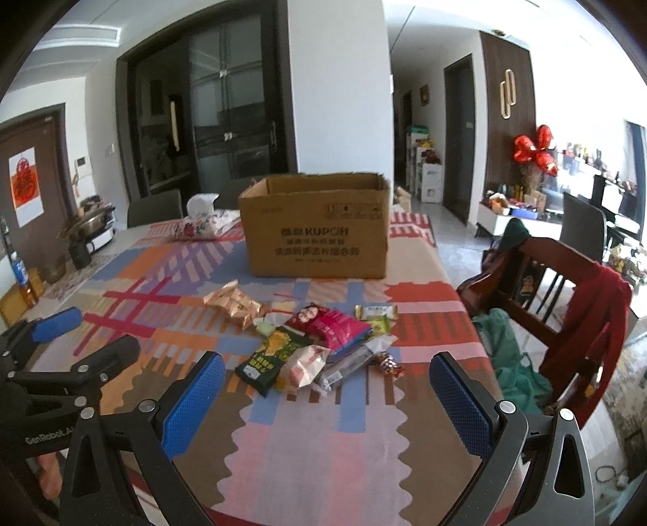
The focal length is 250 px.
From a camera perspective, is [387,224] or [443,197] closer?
[387,224]

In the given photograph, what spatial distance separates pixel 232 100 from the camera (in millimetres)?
1290

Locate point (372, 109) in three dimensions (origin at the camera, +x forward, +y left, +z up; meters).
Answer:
(1.212, -0.268, 1.000)

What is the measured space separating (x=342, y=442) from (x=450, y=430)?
102mm

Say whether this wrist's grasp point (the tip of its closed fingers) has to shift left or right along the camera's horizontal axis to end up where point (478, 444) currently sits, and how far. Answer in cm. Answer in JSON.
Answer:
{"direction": "right", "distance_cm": 4.8}

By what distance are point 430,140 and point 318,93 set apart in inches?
118.38

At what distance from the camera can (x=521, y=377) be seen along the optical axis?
13.75 inches

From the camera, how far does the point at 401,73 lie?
10.485 ft

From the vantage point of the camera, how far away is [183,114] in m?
1.30

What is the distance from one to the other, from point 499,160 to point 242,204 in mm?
2583

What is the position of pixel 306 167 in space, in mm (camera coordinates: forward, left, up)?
(1435, 127, 690)

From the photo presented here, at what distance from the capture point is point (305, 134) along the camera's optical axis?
1.32 m

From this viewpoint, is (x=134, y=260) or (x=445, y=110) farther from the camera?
(x=445, y=110)

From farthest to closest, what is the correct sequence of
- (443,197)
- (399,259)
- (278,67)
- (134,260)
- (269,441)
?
(443,197)
(278,67)
(134,260)
(399,259)
(269,441)

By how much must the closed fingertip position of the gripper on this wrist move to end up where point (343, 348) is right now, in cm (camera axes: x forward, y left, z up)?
(13.6, -1.6, -4.0)

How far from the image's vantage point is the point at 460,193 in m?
2.75

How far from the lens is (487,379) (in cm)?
22.0

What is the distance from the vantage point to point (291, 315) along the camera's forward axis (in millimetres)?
330

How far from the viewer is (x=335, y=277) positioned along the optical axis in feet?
1.36

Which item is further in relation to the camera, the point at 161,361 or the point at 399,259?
the point at 399,259

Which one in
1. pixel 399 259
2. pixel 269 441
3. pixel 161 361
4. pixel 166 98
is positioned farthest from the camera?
pixel 166 98

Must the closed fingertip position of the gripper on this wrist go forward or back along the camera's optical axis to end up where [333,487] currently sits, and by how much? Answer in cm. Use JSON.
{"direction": "forward", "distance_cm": 2.1}

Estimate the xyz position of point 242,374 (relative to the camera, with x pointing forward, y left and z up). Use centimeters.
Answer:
(24.6, 9.2, -10.4)

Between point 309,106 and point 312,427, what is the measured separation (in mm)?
1548

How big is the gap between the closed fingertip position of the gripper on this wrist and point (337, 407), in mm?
126

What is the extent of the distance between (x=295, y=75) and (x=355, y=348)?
1554 millimetres

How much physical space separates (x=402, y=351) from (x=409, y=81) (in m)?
5.17
